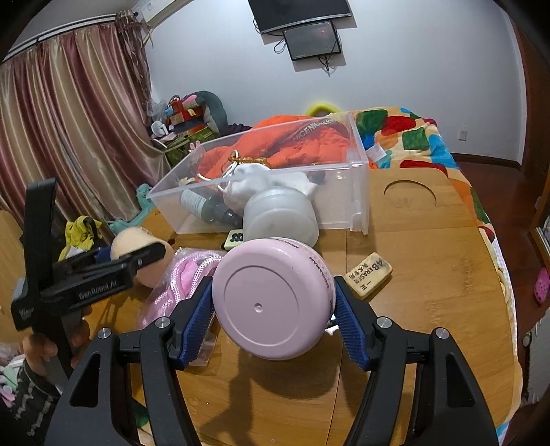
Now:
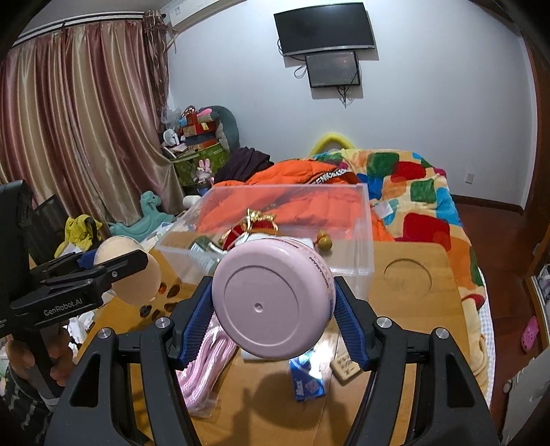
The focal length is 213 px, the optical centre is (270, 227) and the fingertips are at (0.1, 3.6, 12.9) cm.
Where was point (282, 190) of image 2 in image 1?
[271, 140]
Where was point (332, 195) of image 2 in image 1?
[322, 142]
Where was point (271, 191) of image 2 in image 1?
[260, 141]
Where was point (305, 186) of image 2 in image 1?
[294, 135]
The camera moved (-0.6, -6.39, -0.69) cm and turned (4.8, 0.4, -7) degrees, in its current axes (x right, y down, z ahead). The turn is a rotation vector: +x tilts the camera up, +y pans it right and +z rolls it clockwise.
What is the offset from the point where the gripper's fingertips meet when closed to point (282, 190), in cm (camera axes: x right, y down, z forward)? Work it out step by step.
Same point in image 1: (271, 140)
Lens distortion: too large to triangulate
Depth by eye ≈ 31.9 cm
Right of the camera ≈ 1.7 cm
Down from the camera ≈ -5.7 cm
Offset = (right, down, depth) - fingertips = (1.7, -5.7, 31.9) - (0.1, 3.6, 12.9) = (1.6, -9.3, 19.0) cm
Between the fingers? no
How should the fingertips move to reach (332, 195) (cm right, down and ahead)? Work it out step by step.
Same point in image 1: (322, 142)
Lens distortion: too large to triangulate
Depth by eye ≈ 29.7 cm
Right of the camera ≈ 8.9 cm
Down from the camera ≈ -4.7 cm
Offset = (right, down, depth) - fingertips = (8.9, -4.7, 29.7) - (0.1, 3.6, 12.9) = (8.8, -8.3, 16.8) cm
Between the fingers? no
